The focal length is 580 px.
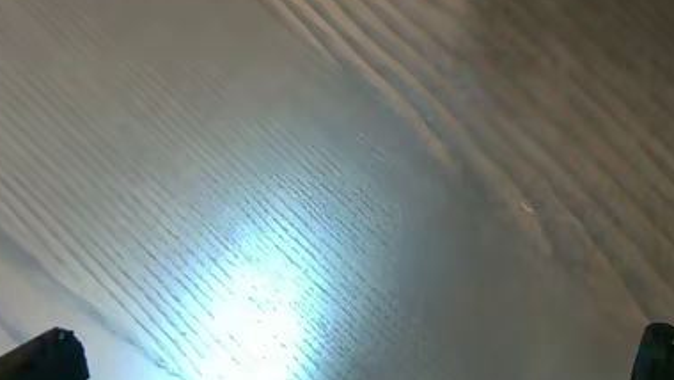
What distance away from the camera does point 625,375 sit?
0.284 metres

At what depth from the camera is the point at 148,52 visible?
298 mm

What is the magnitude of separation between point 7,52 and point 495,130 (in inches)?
10.35

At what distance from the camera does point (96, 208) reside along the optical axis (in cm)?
31.6

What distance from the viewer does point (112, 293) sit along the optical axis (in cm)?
32.2

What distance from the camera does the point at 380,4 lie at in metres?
0.276

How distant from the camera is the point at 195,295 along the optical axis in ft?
1.029

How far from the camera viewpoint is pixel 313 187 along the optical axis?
0.967 feet

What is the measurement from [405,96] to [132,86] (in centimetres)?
14.4

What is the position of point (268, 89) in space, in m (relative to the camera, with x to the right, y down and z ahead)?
(-0.035, -0.051, 0.291)

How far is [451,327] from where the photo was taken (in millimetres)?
294

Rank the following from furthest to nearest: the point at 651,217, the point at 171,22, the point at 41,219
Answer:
the point at 41,219 → the point at 171,22 → the point at 651,217

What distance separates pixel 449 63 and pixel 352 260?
0.110m

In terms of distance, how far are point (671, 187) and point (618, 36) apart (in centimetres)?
7.5

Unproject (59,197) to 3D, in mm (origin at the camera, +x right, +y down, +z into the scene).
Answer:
(-152, 4, 319)

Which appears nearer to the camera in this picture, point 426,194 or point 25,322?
point 426,194

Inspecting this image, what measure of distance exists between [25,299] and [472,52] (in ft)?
0.916

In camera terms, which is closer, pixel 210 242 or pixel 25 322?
pixel 210 242

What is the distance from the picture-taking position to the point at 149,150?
0.306m

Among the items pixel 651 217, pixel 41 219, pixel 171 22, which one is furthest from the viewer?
pixel 41 219

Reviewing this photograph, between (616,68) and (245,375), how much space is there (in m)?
0.244

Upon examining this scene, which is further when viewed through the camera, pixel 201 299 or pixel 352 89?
pixel 201 299

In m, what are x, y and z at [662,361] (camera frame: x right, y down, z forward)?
(0.049, 0.026, 0.087)
